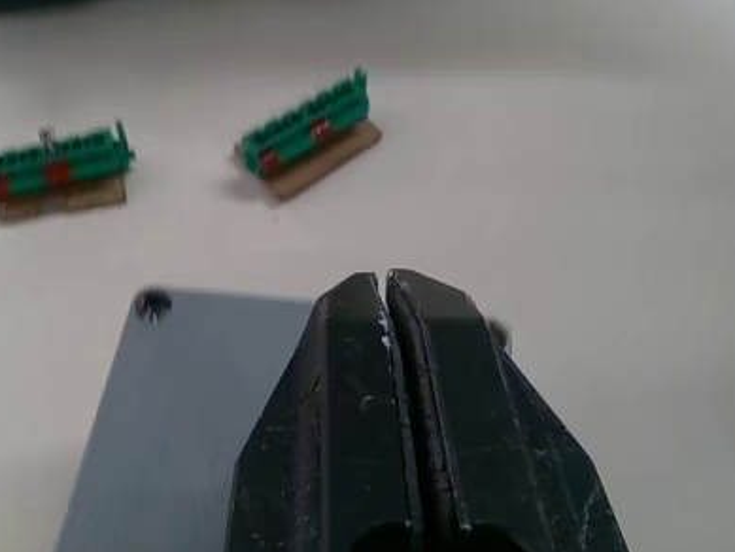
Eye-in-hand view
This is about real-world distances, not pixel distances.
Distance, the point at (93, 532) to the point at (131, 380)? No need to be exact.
Approx. 3 cm
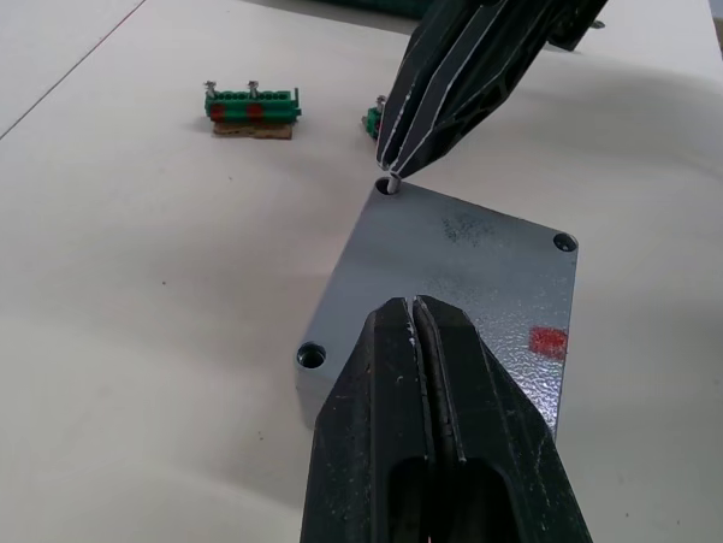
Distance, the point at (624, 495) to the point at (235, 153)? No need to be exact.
Approx. 23 cm
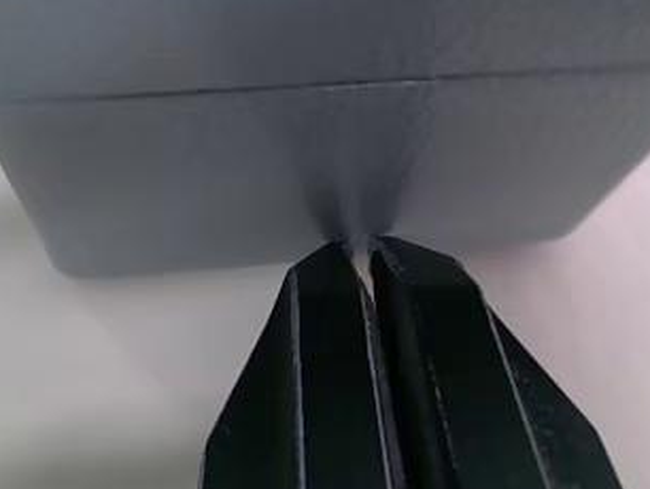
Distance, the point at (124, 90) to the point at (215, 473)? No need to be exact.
Approx. 3 cm
